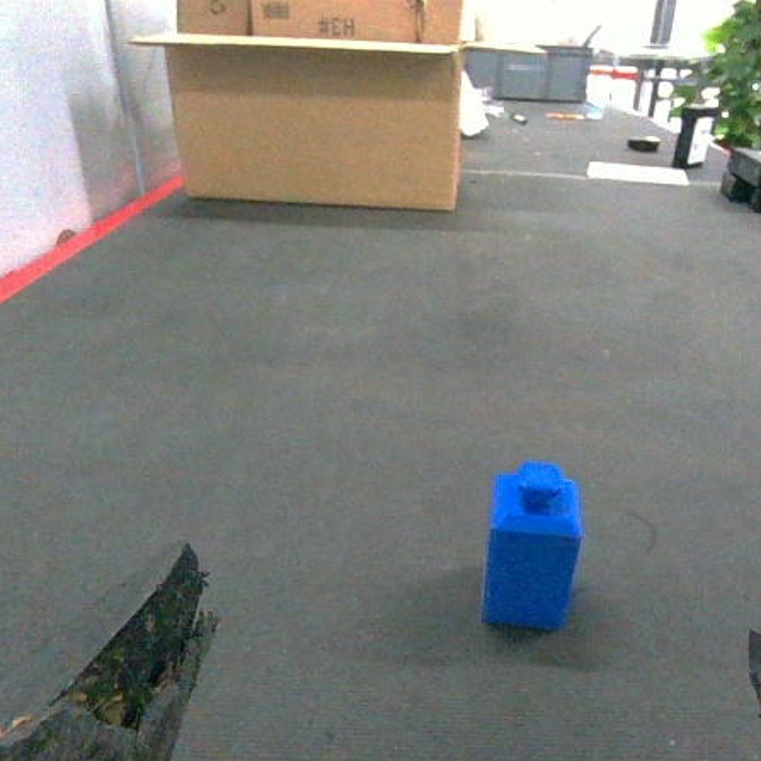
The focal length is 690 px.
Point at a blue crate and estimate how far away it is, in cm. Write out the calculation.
Pixel: (533, 550)
Endpoints: (525, 625), (543, 461)
Size in pixels = sqrt((543 - 525)^2 + (625 - 461)^2) = 165 px
Real size: about 9.2 cm
Depth = focal length * real size / size in pixels = 690 * 9.2 / 165 = 38.5 cm
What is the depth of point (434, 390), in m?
0.617
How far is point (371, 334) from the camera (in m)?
0.720
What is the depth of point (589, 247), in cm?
102.9
